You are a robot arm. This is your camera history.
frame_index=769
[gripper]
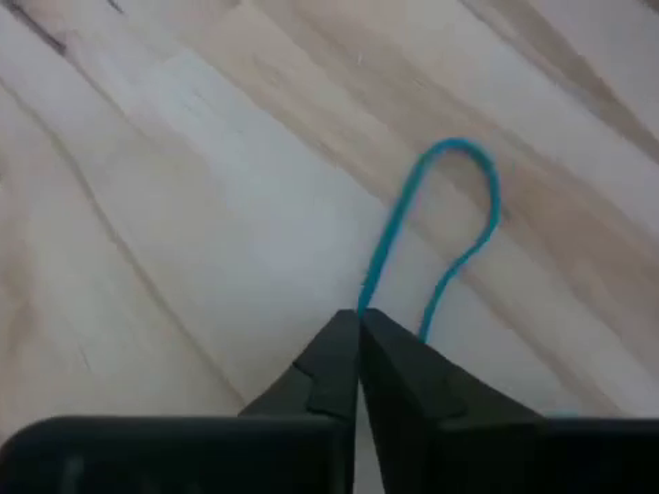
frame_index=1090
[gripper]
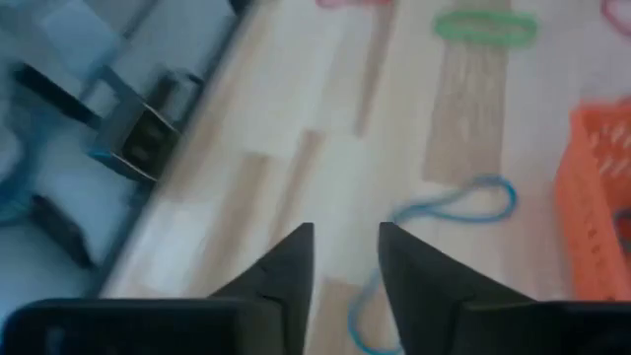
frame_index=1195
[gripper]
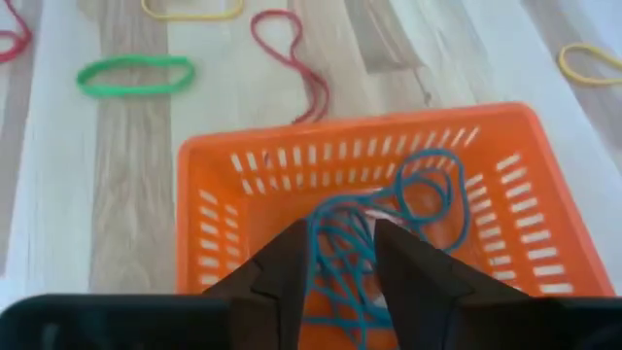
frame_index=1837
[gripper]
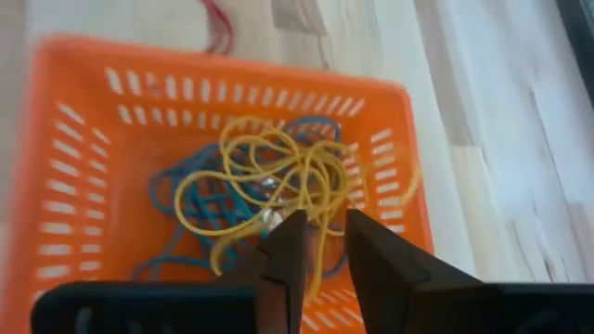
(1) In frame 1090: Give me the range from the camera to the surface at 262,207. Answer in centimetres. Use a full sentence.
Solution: The camera sees the surface at 262,207 at a depth of 22.3 centimeters.
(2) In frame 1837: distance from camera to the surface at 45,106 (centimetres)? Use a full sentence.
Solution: The distance between the lens and the surface at 45,106 is 9.7 centimeters.
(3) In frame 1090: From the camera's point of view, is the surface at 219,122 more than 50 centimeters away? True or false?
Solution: False.
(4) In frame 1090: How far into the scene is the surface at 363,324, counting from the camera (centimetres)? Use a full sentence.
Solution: The z-distance from the camera to the surface at 363,324 is 17.8 centimeters.
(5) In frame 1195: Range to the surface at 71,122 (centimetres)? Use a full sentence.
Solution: The distance from the camera to the surface at 71,122 is 19.9 centimeters.
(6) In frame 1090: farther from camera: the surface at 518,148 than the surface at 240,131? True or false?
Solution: False.
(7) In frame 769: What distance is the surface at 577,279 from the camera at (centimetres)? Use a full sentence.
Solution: The photo places the surface at 577,279 at a depth of 11.9 centimeters.
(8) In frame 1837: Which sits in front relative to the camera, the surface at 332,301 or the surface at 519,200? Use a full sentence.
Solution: Of the surface at 332,301 and the surface at 519,200, the lower depth value goes to the surface at 332,301.
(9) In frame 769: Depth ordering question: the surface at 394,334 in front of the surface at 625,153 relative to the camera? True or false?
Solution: True.
